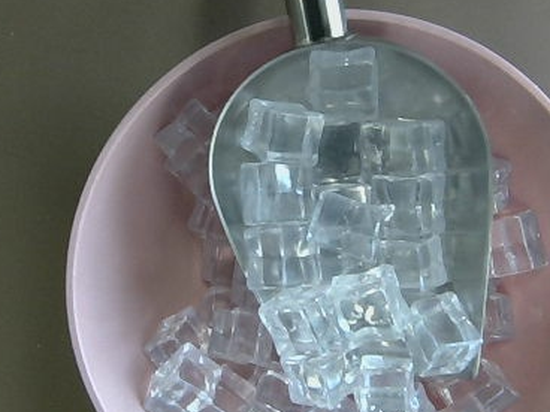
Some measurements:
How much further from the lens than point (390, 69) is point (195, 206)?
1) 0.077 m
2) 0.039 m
1
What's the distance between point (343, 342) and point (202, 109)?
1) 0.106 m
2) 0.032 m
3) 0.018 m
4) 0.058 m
1
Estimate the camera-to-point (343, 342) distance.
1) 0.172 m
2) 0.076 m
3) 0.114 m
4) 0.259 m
4
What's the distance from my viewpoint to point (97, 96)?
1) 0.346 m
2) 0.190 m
1
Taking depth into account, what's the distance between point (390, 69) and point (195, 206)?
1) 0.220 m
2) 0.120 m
2
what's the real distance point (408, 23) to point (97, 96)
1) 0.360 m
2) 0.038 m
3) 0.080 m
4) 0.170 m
4
